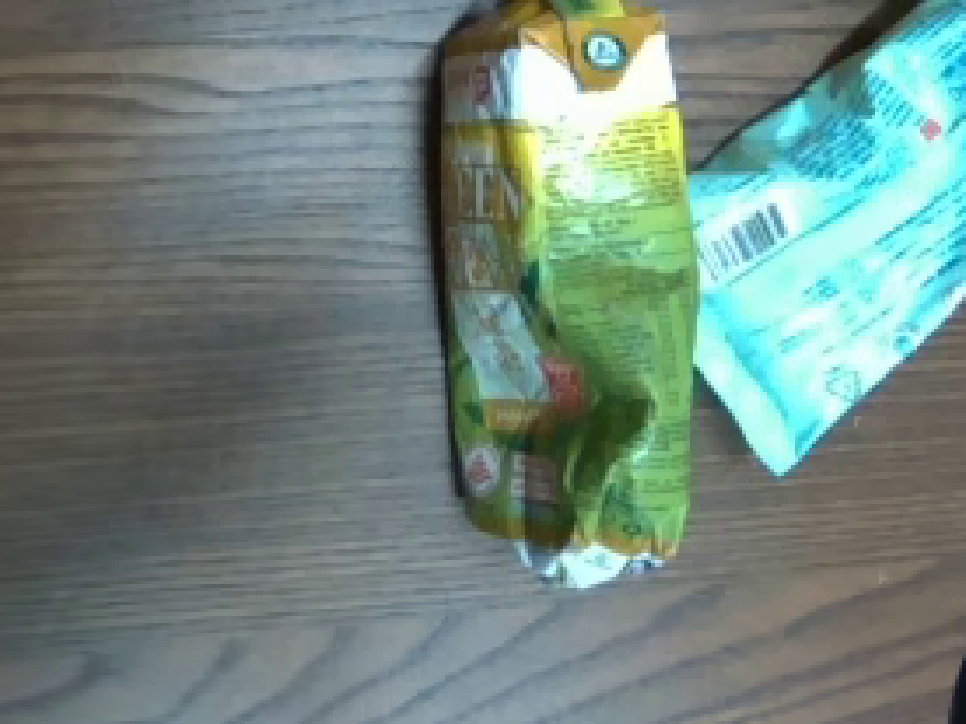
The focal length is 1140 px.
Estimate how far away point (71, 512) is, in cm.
30.3
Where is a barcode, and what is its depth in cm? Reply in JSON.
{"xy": [757, 236], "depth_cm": 29.4}
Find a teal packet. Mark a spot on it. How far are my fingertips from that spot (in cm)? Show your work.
Where the fingertips would meet: at (326, 678), depth ~ 9.5 cm
Teal packet: at (929, 173), depth ~ 29.5 cm
Ahead = object depth - fingertip depth = 29.5 - 9.5 = 20.0 cm
Right of the fingertips ~ 15.5 cm
Down from the fingertips ~ -6.1 cm
Total distance = sqrt(ahead**2 + right**2 + down**2) = sqrt(20.0**2 + 15.5**2 + (-6.1)**2) = 26.0 cm
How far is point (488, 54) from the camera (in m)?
0.26
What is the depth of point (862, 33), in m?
0.32
